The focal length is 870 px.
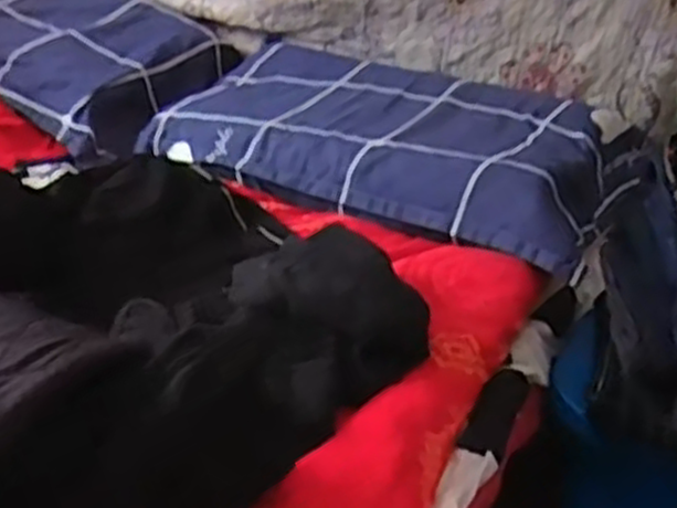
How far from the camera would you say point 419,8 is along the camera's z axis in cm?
126.2

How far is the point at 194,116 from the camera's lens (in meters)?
1.19

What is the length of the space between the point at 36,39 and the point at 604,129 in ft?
2.73

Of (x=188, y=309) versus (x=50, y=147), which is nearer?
(x=188, y=309)

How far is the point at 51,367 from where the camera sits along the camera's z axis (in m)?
0.54

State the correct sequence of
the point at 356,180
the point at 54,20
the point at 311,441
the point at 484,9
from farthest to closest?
the point at 54,20 → the point at 484,9 → the point at 356,180 → the point at 311,441

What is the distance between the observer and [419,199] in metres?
1.01

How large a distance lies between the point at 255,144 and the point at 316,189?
0.12 metres

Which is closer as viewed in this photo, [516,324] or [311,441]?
[311,441]

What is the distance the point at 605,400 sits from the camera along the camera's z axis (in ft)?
2.75

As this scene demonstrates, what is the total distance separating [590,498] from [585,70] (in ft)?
1.91

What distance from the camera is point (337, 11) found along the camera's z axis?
132.0 centimetres

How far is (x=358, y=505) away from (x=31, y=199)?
464 millimetres

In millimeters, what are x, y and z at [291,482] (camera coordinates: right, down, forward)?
(-37, 178, 682)

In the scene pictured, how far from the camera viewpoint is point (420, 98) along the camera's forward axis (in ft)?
3.91

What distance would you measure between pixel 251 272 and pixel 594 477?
40.7cm

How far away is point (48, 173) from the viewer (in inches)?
44.12

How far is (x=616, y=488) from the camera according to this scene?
869 millimetres

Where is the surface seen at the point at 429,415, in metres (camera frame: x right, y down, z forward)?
(0.079, 0.142, 0.763)

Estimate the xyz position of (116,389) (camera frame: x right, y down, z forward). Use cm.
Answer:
(-14.3, 8.7, 56.3)

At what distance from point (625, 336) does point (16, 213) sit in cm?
60.6

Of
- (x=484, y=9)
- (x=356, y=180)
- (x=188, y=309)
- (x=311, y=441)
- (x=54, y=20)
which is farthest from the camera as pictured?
(x=54, y=20)

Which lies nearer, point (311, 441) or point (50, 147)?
point (311, 441)
